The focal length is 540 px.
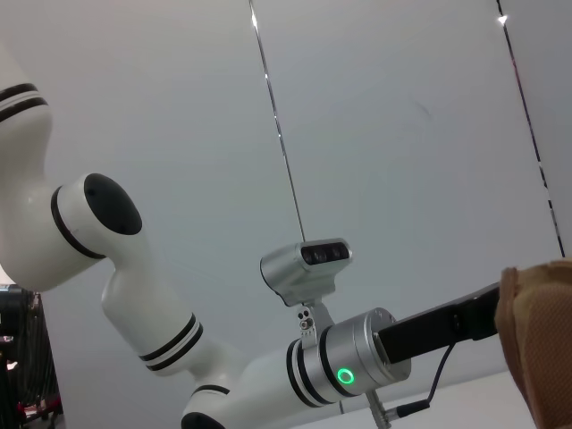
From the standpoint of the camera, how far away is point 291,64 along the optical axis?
0.857 metres

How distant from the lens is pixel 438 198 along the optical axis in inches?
33.75

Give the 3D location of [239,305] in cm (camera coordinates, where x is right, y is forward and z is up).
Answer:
(-7.9, 80.7, -13.4)

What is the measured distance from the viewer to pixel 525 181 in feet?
2.868

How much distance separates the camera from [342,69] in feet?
2.839

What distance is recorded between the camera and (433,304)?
0.838 m

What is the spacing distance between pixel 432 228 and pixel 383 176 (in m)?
0.111

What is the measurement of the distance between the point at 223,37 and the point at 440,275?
0.502 meters

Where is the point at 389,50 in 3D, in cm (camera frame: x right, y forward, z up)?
(15.7, 87.7, 26.6)

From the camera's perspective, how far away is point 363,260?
2.738ft

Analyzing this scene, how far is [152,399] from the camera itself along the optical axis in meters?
0.780

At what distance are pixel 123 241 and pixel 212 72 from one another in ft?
1.468

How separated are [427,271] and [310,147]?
0.872 feet

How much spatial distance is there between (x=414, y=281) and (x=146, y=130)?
470 millimetres

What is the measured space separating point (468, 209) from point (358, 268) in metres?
0.201

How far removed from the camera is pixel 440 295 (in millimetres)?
841

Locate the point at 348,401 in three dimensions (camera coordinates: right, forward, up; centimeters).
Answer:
(8.4, 81.0, -27.7)

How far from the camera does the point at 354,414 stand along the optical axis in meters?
0.788
